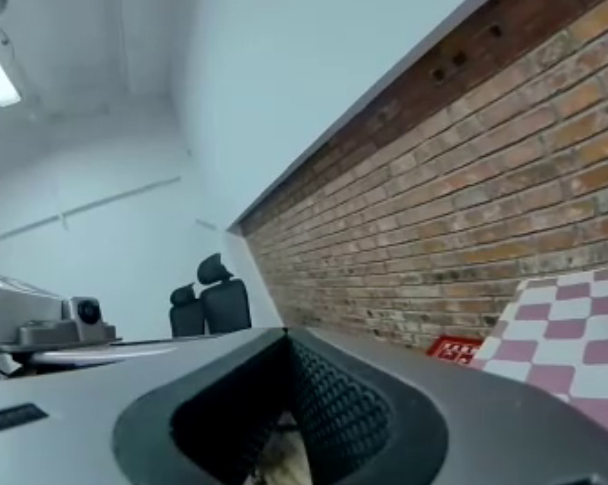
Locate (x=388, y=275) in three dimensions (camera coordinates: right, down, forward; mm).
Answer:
(364, 150, 1180)

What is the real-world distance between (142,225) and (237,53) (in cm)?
198.9

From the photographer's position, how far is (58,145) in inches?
82.93

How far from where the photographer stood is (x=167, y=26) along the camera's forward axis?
1.70 meters

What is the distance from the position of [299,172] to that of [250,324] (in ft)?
3.08

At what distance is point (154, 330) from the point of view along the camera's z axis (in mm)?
2429

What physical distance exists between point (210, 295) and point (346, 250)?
99.7cm

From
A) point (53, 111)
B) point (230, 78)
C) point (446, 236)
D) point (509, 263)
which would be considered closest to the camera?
point (509, 263)

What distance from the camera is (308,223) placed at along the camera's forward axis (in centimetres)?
157.6

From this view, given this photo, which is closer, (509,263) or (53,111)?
(509,263)

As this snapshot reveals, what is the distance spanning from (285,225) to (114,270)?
1789 millimetres

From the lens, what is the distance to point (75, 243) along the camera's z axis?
216.4cm

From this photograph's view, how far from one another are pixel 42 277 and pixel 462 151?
3.28m

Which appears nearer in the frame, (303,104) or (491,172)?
(491,172)

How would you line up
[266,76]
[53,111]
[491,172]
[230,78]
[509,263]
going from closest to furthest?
[491,172] → [509,263] → [266,76] → [230,78] → [53,111]

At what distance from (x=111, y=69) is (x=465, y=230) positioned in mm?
3021

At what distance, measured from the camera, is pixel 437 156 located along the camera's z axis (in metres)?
0.76

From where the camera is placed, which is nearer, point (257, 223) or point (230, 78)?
point (230, 78)

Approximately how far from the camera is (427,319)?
108.0cm

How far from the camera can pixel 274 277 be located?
248.0 cm

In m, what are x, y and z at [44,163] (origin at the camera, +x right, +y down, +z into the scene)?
(-2.659, -0.700, 2.039)

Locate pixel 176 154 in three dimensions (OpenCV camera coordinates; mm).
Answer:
(-1380, -919, 2652)

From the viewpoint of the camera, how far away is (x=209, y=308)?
5.970ft
